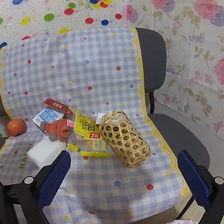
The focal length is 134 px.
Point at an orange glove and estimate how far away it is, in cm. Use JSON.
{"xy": [59, 129], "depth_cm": 34.7}
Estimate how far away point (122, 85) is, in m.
0.503
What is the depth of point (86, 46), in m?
0.430
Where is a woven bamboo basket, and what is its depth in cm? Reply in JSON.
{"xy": [124, 138], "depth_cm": 30.7}
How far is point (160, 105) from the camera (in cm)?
73.8
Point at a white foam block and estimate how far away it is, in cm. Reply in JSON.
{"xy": [45, 152], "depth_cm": 28.9}
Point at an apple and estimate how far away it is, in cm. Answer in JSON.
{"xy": [16, 127], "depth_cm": 39.1}
